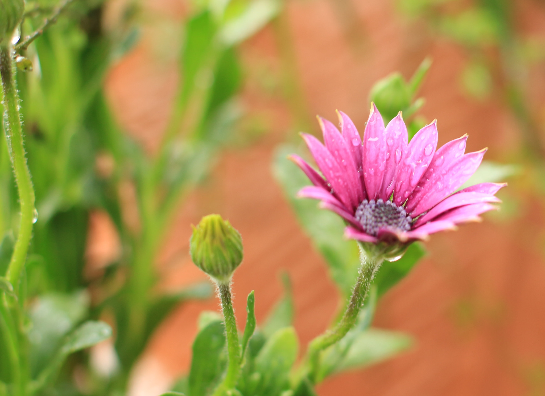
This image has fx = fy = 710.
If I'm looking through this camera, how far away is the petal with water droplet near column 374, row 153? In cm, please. 14.7 cm
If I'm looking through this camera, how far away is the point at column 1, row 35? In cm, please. 12.9 cm
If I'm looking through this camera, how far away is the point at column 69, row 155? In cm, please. 22.0 cm
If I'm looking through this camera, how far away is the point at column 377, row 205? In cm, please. 15.3 cm
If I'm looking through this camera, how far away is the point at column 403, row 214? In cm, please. 15.4 cm
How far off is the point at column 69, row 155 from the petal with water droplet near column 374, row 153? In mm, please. 111 mm
